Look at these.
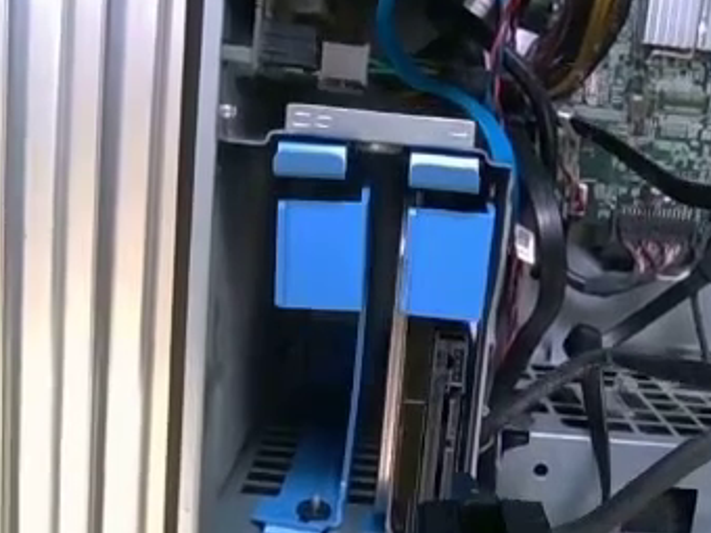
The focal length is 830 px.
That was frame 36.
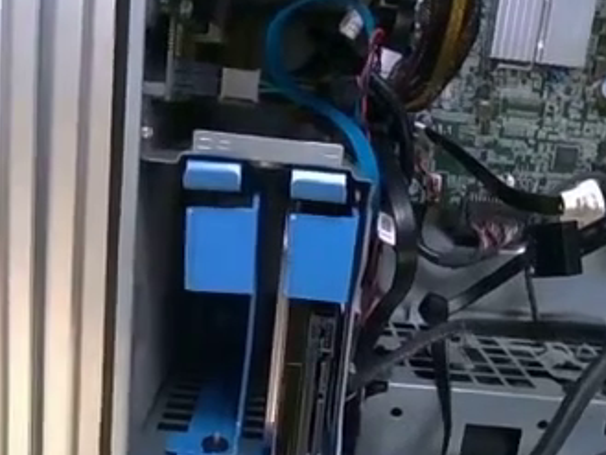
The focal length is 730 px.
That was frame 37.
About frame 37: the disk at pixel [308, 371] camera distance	23.2 centimetres
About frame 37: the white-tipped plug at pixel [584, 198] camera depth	23.2 centimetres
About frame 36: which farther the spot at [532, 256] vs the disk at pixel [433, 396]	The spot at [532, 256]
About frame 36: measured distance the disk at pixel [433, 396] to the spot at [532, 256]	6.1 centimetres
